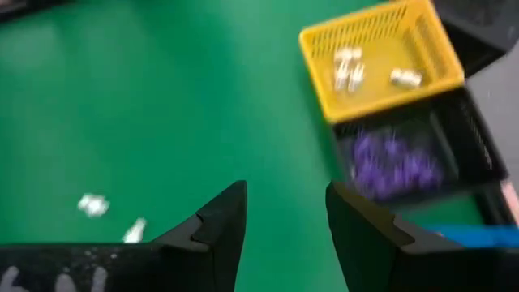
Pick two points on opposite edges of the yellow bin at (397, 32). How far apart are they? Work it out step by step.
Real size ~ 15.9 cm
Opposite edges: (312, 79), (447, 36)
Apparent size = sqrt((447 - 312)**2 + (79 - 36)**2) = 142 px
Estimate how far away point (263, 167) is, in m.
0.341
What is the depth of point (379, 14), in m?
0.312
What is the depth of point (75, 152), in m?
0.372
